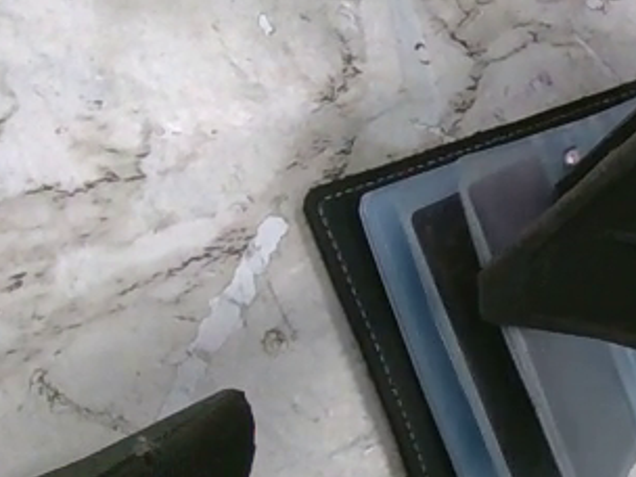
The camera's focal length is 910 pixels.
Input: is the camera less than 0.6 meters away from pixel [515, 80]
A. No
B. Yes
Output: B
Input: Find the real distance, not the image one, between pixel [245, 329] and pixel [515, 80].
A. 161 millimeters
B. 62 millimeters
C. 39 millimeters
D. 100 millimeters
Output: D
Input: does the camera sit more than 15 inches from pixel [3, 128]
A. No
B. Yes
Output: A
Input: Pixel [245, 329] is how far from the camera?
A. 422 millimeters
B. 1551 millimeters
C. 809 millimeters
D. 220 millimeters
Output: D
